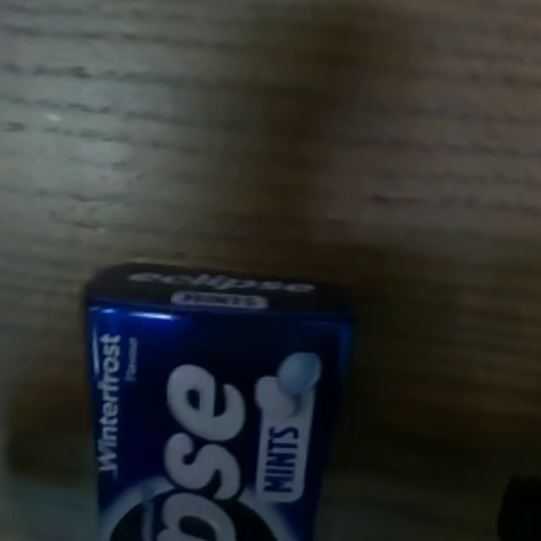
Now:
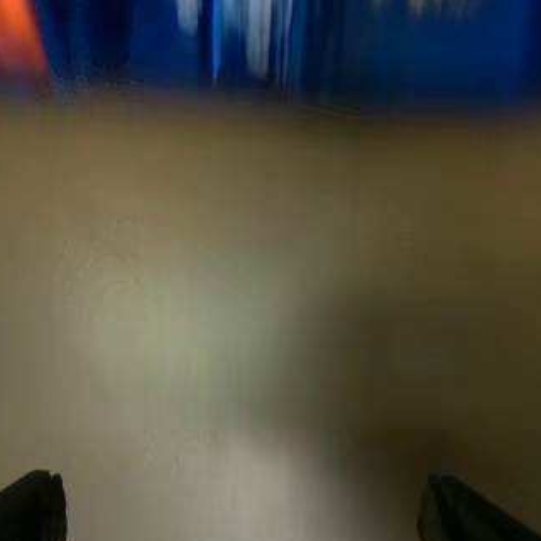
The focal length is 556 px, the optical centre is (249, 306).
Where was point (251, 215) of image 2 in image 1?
out of view
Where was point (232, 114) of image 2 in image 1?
out of view
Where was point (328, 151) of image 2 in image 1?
out of view
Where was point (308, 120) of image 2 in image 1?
out of view
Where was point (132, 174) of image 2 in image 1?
out of view
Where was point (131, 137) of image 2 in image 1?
out of view
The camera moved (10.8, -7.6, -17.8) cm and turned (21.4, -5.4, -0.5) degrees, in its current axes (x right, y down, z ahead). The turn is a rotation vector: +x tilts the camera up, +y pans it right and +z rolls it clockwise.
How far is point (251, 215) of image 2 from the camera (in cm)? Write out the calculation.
Same point in image 1: out of view, so can't triangulate
Depth ≈ 27.8 cm
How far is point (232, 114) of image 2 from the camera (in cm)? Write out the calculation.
Same point in image 1: out of view, so can't triangulate
Depth ≈ 28.5 cm
